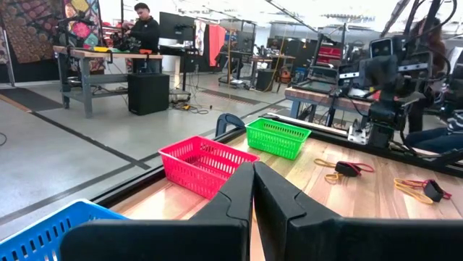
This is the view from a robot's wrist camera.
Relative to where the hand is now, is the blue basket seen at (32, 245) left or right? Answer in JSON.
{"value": "left"}
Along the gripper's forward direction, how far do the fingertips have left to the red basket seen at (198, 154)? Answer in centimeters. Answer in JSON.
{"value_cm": 34}
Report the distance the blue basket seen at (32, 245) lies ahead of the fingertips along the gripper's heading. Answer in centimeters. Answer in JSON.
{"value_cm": 8}
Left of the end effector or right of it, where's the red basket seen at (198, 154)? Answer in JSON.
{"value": "left"}
